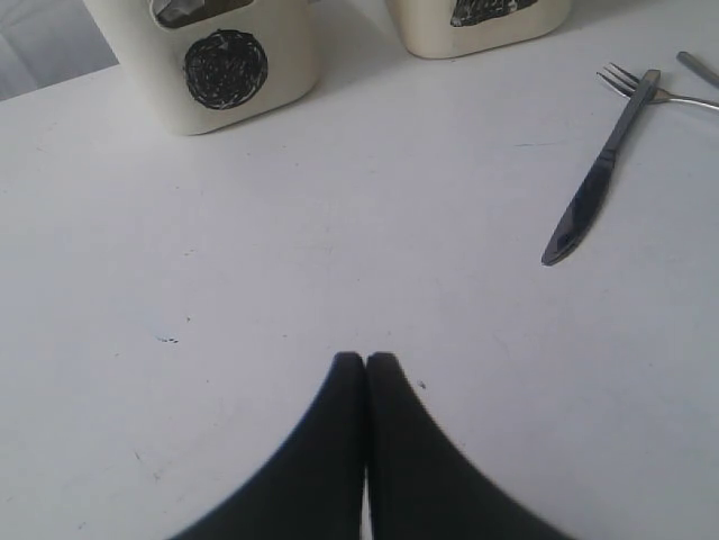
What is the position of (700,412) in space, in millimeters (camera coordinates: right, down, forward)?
(144, 70, 234)

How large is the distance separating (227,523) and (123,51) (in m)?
0.441

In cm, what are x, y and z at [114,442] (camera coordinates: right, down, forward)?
(-12.1, 9.8, 27.7)

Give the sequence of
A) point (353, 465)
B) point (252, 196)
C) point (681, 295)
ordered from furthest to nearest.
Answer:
point (252, 196) → point (681, 295) → point (353, 465)

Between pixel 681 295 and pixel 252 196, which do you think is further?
pixel 252 196

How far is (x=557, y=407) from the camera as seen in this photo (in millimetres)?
247

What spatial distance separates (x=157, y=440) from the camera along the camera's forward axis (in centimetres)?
27.3

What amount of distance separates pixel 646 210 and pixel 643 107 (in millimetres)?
109

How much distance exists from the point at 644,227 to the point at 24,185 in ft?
1.588

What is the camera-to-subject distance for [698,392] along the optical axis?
0.240 m

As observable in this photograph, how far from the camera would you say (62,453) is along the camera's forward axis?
10.96 inches

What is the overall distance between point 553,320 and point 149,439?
8.24 inches

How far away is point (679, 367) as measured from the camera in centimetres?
25.0

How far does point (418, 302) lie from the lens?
1.000 ft

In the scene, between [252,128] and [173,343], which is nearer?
[173,343]

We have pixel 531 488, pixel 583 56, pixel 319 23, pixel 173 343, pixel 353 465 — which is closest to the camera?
pixel 353 465

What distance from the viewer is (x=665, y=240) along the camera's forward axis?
305 millimetres

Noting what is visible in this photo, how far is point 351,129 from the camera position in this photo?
45.0 centimetres

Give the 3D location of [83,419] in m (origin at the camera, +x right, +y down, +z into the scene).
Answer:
(-0.143, 0.091, 0.291)

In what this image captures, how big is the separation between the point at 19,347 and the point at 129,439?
116mm

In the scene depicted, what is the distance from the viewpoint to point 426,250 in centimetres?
33.3

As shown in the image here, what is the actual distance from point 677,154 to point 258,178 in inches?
11.32

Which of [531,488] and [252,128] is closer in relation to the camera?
[531,488]
